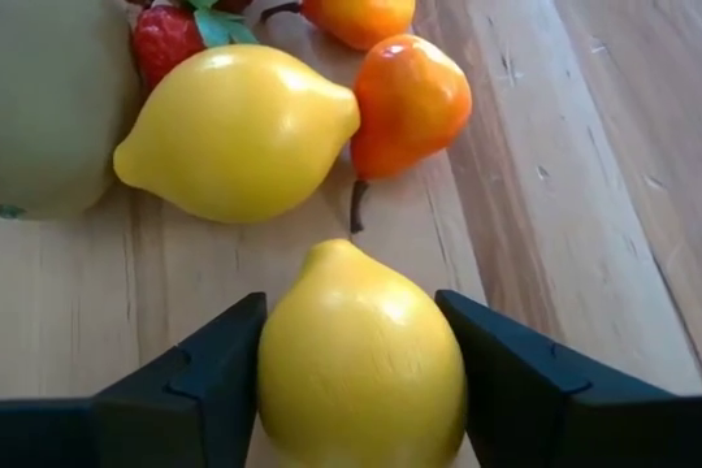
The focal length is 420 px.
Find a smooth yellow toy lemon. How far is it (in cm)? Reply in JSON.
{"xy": [363, 375], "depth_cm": 7.1}
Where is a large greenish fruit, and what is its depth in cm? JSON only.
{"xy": [21, 95], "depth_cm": 8.8}
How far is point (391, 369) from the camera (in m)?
0.07
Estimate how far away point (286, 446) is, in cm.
7.5
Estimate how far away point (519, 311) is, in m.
0.10
